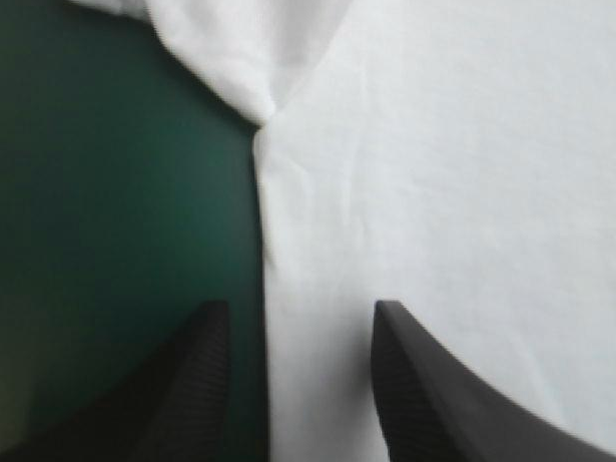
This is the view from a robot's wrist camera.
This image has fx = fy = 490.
Question: For the log: distance between the point at (279,265) and the point at (330,249)?
A) 0.6 inches
B) 1.1 inches
Answer: A

Question: What's the depth of the point at (553,382) in this frame?
A) 5.5 inches
B) 3.1 inches
Answer: A

Question: Estimate how far the point at (553,382) lies from the point at (579,237) in the physical scene.
A) 0.8 inches
B) 3.6 inches
C) 1.7 inches
D) 0.3 inches
Answer: C

Question: Can you tell how far the point at (579,237) is from the camera?
A) 9.8 inches
B) 5.8 inches
C) 3.5 inches
D) 16.5 inches
Answer: B

Question: The point at (330,249) — depth?
A) 0.5 inches
B) 2.5 inches
C) 1.2 inches
D) 5.3 inches
Answer: D

